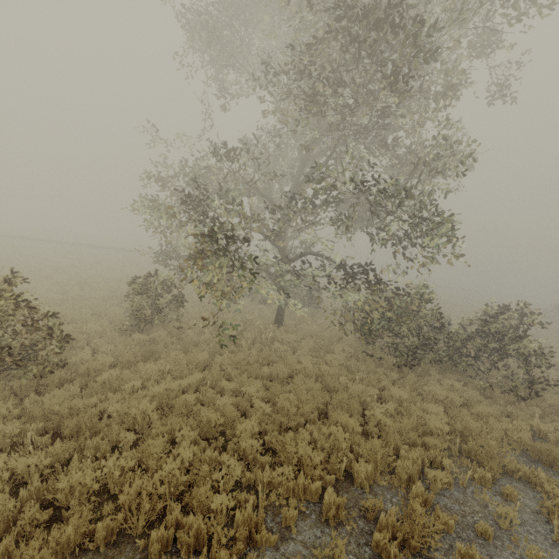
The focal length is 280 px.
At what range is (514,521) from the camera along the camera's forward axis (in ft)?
16.7

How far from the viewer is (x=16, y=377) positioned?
7.45 metres

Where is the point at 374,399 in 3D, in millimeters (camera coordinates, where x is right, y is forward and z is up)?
(3007, 8867, -3810)

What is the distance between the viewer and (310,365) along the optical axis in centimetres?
996

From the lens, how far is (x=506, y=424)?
8.36m

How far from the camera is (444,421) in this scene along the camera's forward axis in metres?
7.79

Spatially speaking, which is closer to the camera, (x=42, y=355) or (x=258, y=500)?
(x=258, y=500)

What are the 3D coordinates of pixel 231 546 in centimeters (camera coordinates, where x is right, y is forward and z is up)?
(-73, 422, -403)

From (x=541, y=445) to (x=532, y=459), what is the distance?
0.58 metres

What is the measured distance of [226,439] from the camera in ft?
21.7

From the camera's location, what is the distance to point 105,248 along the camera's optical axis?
3231 cm

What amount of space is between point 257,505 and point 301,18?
34.4ft

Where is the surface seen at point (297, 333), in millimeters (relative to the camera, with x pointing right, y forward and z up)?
(866, 13516, -2598)

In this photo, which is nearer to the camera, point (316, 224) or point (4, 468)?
point (4, 468)

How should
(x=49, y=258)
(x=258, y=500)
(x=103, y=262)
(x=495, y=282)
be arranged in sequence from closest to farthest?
1. (x=258, y=500)
2. (x=49, y=258)
3. (x=103, y=262)
4. (x=495, y=282)

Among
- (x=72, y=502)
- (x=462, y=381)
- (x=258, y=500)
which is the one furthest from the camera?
(x=462, y=381)

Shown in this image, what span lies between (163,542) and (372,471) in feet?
13.3

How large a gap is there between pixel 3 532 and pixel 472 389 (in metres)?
13.4

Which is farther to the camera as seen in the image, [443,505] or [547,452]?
[547,452]

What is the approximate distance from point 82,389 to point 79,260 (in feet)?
66.2

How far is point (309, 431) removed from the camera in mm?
7039

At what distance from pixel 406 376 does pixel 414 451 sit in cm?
533

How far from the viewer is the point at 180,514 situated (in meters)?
4.72
